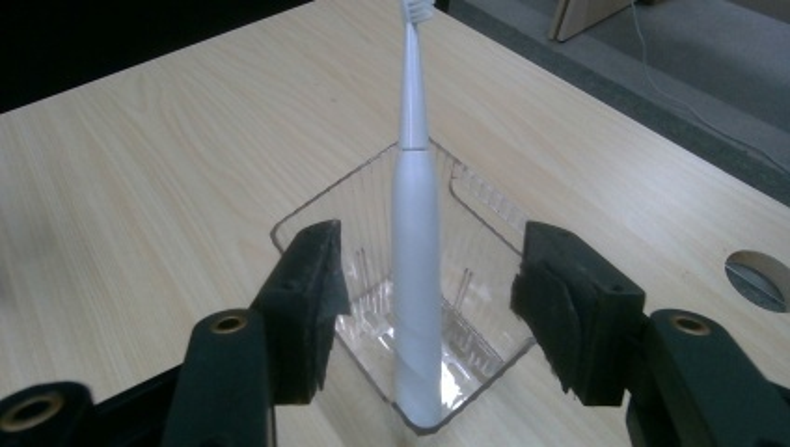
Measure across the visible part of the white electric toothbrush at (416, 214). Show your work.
Physical size ≈ 2.1 cm
Edges: (394, 214), (438, 214)
Size in the image = 438 - 394 = 44 px
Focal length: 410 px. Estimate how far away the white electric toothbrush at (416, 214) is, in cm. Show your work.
Depth = focal length × physical size / size in the image = 410 × 2.1 / 44 = 19.6 cm
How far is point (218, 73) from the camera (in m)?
0.426
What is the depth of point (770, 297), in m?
0.291
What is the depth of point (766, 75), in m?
1.538
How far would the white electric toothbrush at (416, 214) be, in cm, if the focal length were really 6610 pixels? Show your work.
Depth = focal length × physical size / size in the image = 6610 × 2.1 / 44 = 315.5 cm
